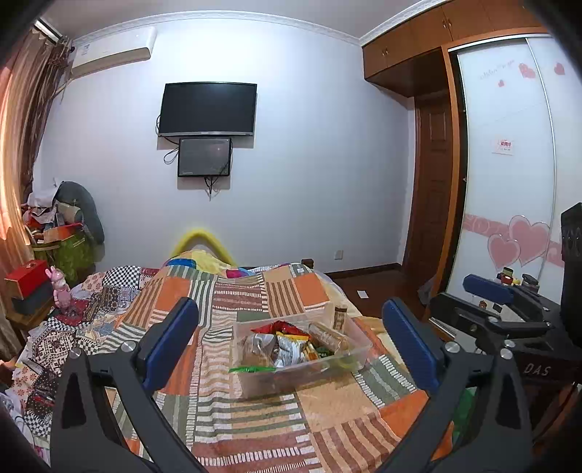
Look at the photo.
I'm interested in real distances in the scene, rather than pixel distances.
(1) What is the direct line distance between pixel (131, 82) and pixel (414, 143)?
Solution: ~2.78 metres.
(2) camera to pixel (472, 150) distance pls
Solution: ~0.93 metres.
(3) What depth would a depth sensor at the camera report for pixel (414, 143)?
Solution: ~2.03 metres.
